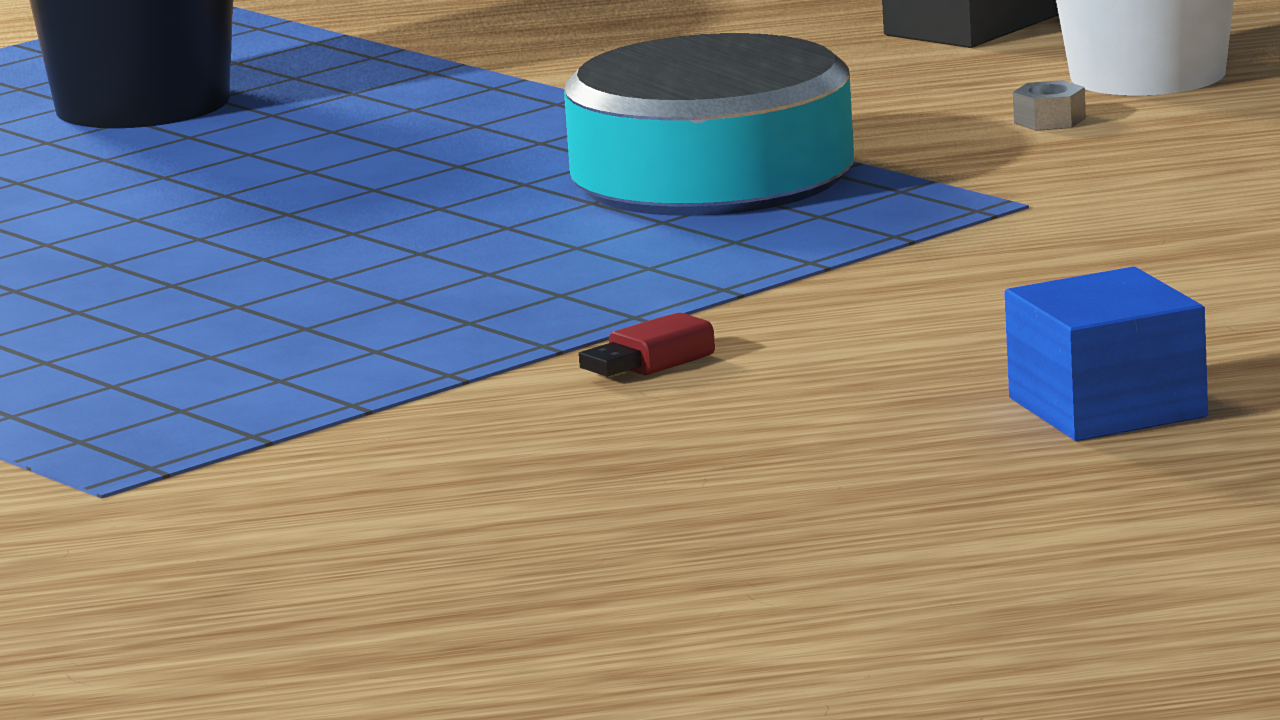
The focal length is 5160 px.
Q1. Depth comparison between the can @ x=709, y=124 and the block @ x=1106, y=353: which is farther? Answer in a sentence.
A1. Of the can @ x=709, y=124 and the block @ x=1106, y=353, the one with the larger depth is the can.

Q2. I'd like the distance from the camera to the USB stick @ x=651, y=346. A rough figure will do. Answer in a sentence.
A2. The USB stick @ x=651, y=346 sits 1.4 metres from the camera.

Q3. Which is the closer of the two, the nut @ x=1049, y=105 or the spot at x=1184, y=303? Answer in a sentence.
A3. For the nut @ x=1049, y=105 versus the spot at x=1184, y=303, closer to the camera is the spot at x=1184, y=303.

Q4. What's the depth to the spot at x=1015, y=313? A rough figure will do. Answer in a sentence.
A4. The z-distance from the camera to the spot at x=1015, y=313 is 1.3 metres.

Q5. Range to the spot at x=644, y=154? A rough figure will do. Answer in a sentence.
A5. The depth of the spot at x=644, y=154 is 1.5 metres.

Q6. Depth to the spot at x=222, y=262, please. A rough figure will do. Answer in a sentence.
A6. The z-distance from the camera to the spot at x=222, y=262 is 1.5 metres.

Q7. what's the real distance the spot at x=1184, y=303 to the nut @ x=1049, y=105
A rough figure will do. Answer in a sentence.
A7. The distance from the spot at x=1184, y=303 to the nut @ x=1049, y=105 is 0.3 metres.

